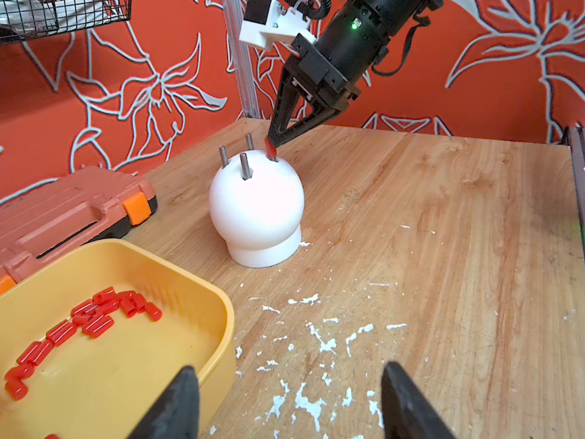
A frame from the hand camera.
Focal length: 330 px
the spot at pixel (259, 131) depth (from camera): 78.8 centimetres
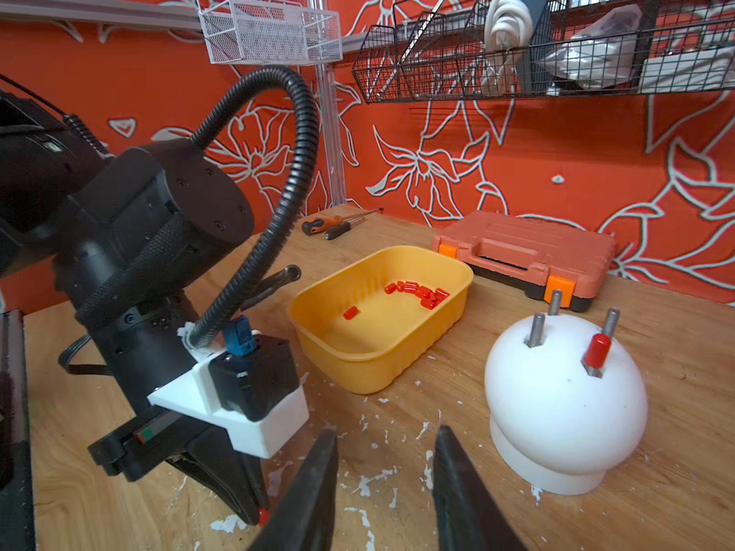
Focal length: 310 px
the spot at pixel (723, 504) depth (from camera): 22.8 centimetres
